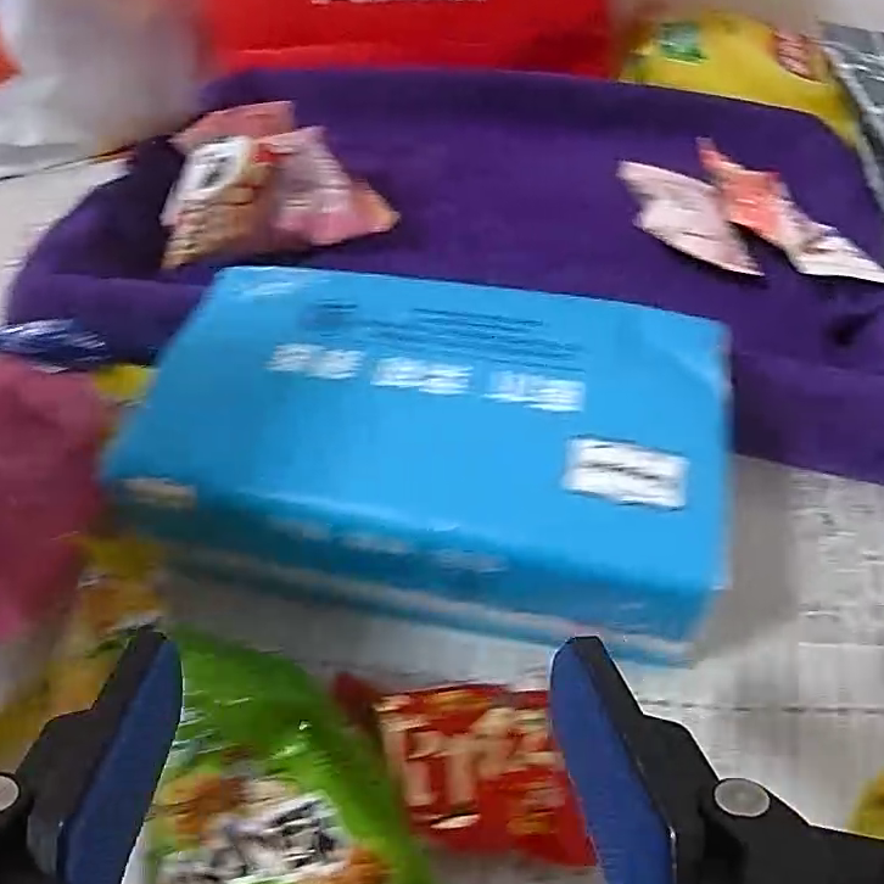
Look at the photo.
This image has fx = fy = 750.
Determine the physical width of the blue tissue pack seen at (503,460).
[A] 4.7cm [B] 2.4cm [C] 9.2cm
C
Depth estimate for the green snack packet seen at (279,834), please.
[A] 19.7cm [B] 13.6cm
B
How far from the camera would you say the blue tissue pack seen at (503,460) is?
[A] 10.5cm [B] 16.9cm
B
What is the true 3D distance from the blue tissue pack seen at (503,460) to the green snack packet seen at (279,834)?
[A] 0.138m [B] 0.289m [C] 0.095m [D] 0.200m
C
